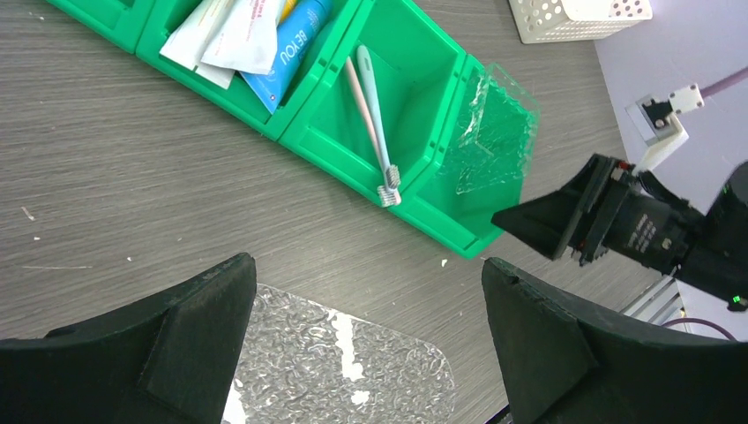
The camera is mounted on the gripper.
Where does the bright green bin @ (237, 99) sit laterally compared with the fingertips? (Unit: mm) No need to be exact. Return JSON. Positive means right. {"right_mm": -103}
Which side would I find the blue tube @ (304, 21) on relative to my fingers, left or right? Return JSON. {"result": "left"}
In the approach direction, what's the distance between the fingertips and the blue tube @ (304, 21)? (Unit: mm) No need to be exact. Return JSON. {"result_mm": 258}
Along the gripper's pointing direction, how far is the fingertip plane from the bright green bin @ (237, 99)? (Unit: mm) No need to be exact. Return JSON. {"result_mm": 176}
